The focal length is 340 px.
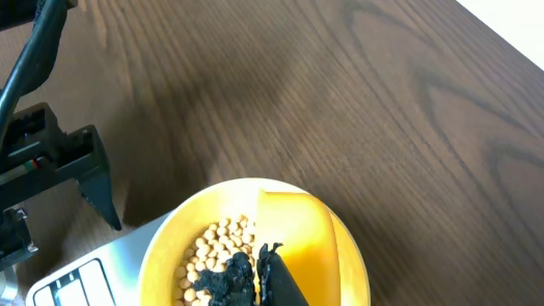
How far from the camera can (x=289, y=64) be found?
33.9cm

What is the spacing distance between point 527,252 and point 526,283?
0.024 metres

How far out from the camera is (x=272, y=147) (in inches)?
11.78

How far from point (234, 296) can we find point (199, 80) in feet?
0.922

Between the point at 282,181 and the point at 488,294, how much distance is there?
173 mm

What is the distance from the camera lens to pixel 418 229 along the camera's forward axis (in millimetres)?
274

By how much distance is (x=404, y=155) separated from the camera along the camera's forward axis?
0.990 ft

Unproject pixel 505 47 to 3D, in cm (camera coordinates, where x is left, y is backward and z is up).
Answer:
(-23.3, -35.8, 10.6)

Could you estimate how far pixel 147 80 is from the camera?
32.5 centimetres

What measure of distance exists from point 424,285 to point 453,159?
113 millimetres

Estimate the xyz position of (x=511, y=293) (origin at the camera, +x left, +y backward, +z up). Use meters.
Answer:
(-0.175, -0.258, -0.103)

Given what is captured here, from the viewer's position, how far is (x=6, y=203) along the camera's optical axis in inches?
6.83

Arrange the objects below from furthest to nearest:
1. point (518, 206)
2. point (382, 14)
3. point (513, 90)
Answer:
point (382, 14), point (513, 90), point (518, 206)

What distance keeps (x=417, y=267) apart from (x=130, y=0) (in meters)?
0.389

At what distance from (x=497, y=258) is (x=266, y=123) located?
212 millimetres

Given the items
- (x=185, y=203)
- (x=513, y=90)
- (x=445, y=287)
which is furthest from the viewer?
(x=513, y=90)

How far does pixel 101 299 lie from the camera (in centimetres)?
22.1

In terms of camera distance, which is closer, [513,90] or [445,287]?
[445,287]

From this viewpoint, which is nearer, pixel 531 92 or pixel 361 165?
pixel 361 165

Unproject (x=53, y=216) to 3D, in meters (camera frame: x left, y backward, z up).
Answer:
(0.182, -0.264, -0.053)

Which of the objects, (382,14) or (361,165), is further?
(382,14)

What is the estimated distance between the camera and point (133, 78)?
0.325m

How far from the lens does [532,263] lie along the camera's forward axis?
0.877ft
